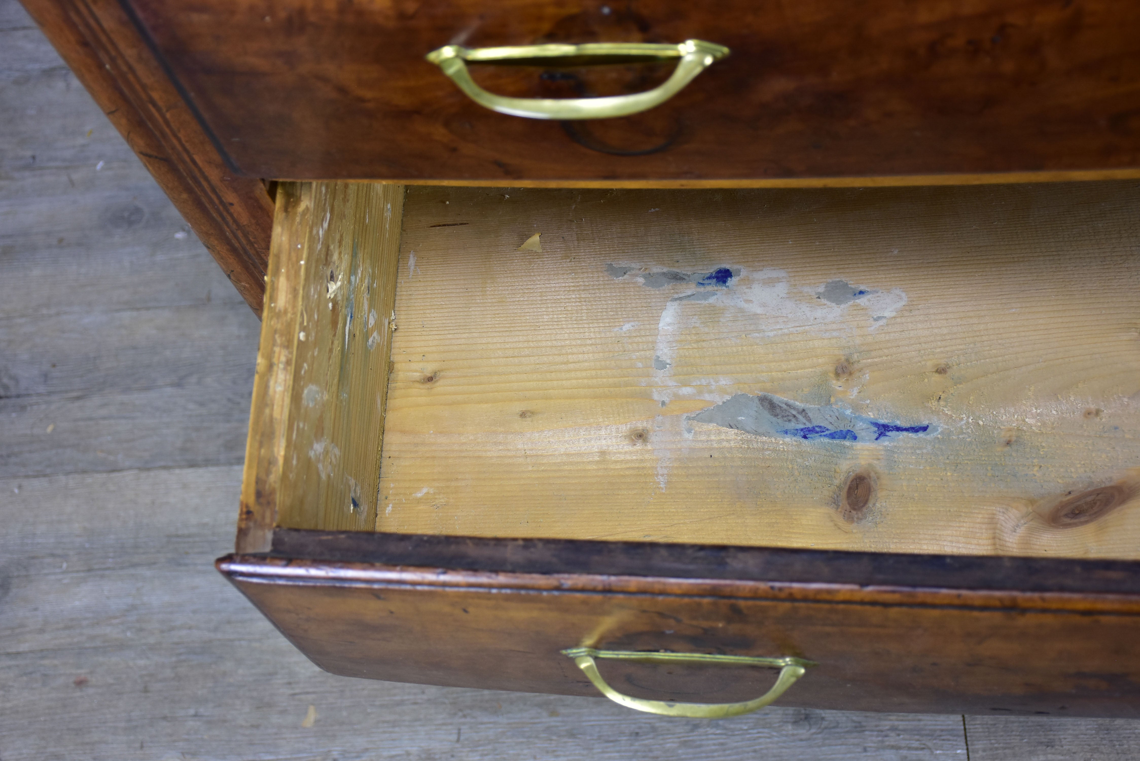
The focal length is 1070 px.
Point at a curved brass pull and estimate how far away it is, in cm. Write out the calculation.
Position in the image: (579, 56)
Endpoints: (433, 63), (727, 54)
Size in pixels = sqrt((727 - 433)^2 + (63 - 54)^2) = 294 px
True size: about 11.5 cm
Distance = focal length * true size / size in pixels = 1070 * 11.5 / 294 = 41.9 cm
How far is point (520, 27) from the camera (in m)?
0.424
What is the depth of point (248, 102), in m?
0.467
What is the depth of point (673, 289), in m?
0.646
